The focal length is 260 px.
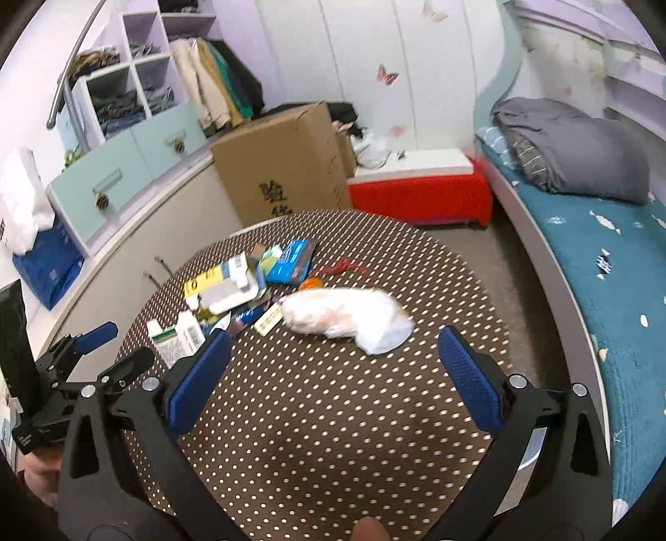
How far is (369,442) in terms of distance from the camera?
0.170m

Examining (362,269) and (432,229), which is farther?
(432,229)

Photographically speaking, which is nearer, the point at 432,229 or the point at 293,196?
the point at 293,196

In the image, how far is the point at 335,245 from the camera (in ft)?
1.264

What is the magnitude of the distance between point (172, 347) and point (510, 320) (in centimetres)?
115.0

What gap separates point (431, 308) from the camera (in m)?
0.259

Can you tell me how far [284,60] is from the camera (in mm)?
1177

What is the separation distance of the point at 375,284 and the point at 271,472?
0.239 m

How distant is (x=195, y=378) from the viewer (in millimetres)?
72

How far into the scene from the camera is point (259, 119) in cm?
105.5

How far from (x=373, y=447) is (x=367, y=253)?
24.8cm

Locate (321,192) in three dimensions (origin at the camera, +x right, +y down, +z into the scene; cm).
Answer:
(-5.4, -25.4, 99.3)

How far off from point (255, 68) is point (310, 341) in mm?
1570

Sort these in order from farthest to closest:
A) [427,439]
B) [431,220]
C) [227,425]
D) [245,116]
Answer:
1. [431,220]
2. [245,116]
3. [227,425]
4. [427,439]

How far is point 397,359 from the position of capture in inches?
8.89

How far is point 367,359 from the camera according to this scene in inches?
9.22

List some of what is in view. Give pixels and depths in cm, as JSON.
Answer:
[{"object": "blue packet", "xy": [291, 260], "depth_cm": 35.0}, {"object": "carton", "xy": [177, 339], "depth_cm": 25.7}, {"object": "plastic bag", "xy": [345, 314], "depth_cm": 24.1}]

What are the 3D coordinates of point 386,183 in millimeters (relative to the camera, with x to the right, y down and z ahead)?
(268, -380, 1275)
